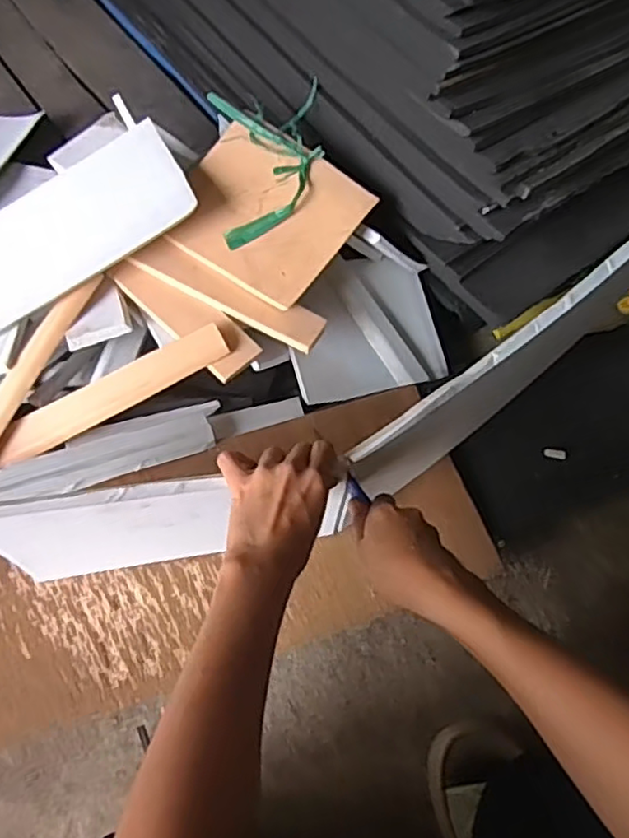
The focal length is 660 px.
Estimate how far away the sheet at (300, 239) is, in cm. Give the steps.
Opposite edges: (194, 169), (335, 257)
True size ≈ 18.1 cm
Apparent size = √((335 − 194)² + (257 − 169)²) = 166 px
Depth = focal length × true size ÷ apparent size = 660 × 18.1 ÷ 166 = 72.0 cm
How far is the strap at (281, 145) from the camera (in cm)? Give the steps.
Opposite edges: (214, 92), (235, 250)
True size ≈ 18.0 cm
Apparent size = √((235 − 214)² + (250 − 92)²) = 159 px
Depth = focal length × true size ÷ apparent size = 660 × 18.0 ÷ 159 = 74.7 cm
